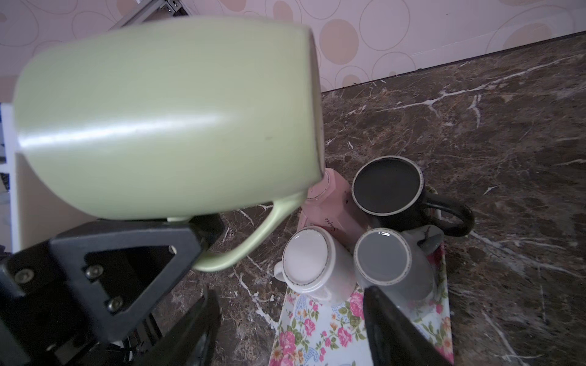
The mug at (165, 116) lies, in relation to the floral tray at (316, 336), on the left side of it in the image.
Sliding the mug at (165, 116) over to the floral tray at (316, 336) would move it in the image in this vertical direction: down.
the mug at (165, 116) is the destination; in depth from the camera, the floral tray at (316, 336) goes closer
